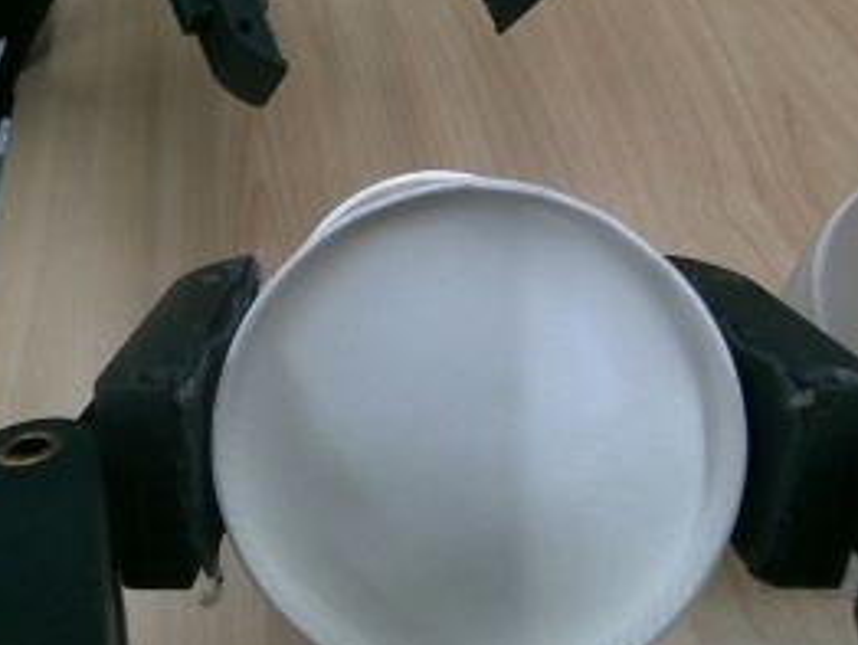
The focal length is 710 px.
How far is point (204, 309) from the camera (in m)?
0.082
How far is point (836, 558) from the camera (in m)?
0.072
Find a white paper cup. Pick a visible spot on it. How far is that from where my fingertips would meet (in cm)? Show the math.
Where the fingertips would meet: at (454, 313), depth ≈ 11.2 cm
White paper cup: at (479, 450), depth ≈ 7.4 cm
Ahead = object depth - fingertip depth = 7.4 - 11.2 = -3.8 cm
Right of the fingertips ≈ 0.0 cm
Down from the fingertips ≈ 1.2 cm
Straight-line distance = √(ahead² + right² + down²) = √((-3.8)² + 0.0² + 1.2²) = 4.0 cm
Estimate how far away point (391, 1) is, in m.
0.365
